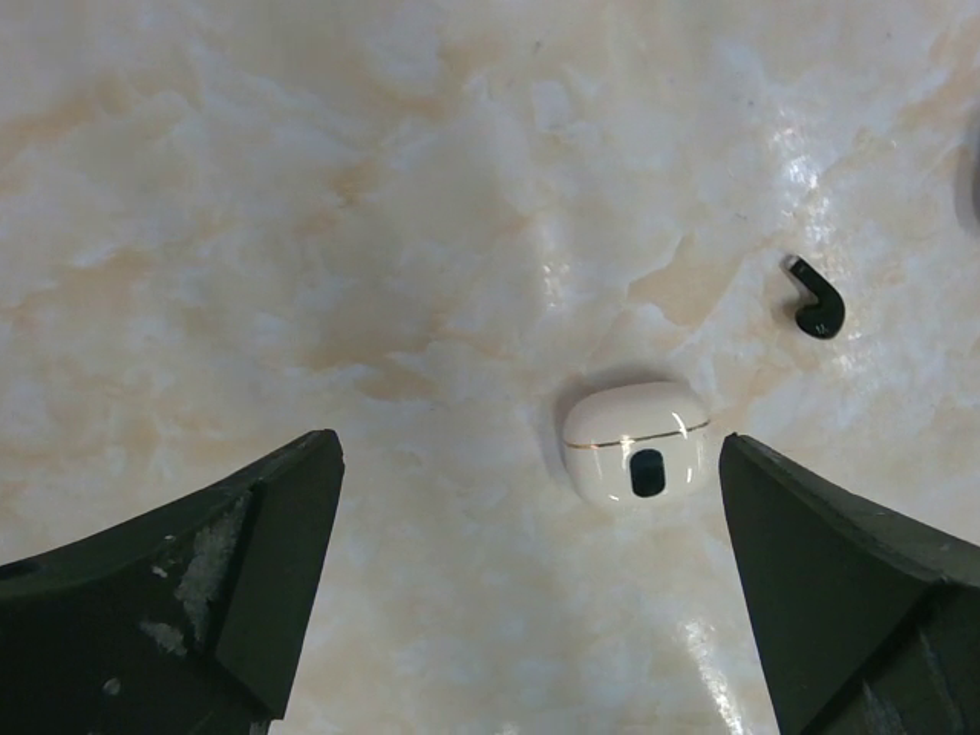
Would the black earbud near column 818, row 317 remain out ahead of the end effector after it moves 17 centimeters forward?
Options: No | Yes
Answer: No
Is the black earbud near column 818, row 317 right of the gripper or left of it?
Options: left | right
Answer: right
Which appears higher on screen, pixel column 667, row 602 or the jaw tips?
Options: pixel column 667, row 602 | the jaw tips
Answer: the jaw tips
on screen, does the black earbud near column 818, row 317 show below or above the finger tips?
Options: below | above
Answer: above
